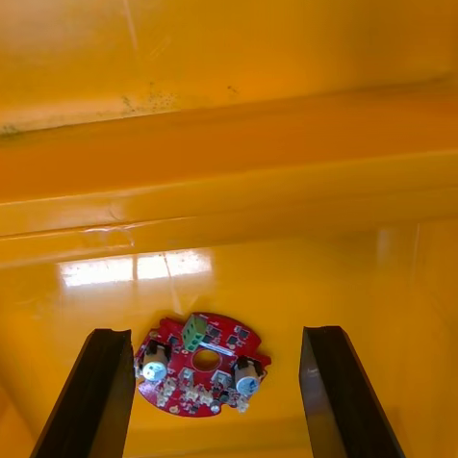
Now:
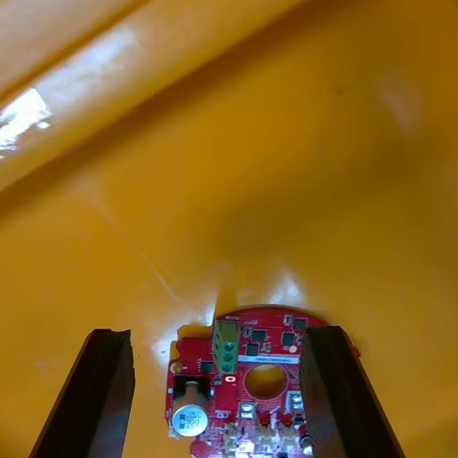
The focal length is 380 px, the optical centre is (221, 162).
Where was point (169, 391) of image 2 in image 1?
[142, 346]
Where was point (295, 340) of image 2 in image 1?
[236, 342]
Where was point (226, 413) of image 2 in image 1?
[172, 371]
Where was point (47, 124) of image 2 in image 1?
hidden
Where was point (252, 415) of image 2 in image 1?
[189, 377]
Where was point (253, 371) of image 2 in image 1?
[199, 351]
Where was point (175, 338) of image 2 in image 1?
[160, 315]
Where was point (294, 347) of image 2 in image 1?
[233, 346]
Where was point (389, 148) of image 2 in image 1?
[344, 256]
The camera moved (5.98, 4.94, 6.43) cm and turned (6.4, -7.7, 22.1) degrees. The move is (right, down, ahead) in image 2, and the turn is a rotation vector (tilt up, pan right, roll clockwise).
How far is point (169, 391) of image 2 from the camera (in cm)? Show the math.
Same point in image 1: (142, 346)
Lens distortion: small
Corrected for the turn = (142, 346) rotated by (-6.4, 7.7, -22.1) degrees = (277, 407)
Parallax in x = 277 − 169 = 108 px
Pixels from centre = 277 − 221 = 56 px
Depth = (focal length × move right − pixels from centre × move ahead) / parallax = (380 × 5.98 − 56 × 6.43) / 108 = (2272.4 − 360.08) / 108 = 1912.32 / 108 = 17.7 cm
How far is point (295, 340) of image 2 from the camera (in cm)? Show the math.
Same point in image 1: (236, 342)
Lens distortion: small
Corrected for the turn = (236, 342) rotated by (-6.4, 7.7, -22.1) degrees = (371, 371)
Parallax in x = 371 − 295 = 76 px
Pixels from centre = 371 − 221 = 150 px
Depth = (focal length × move right − pixels from centre × move ahead) / parallax = (380 × 5.98 − 150 × 6.43) / 76 = (2272.4 − 964.5) / 76 = 1307.9 / 76 = 17.2 cm
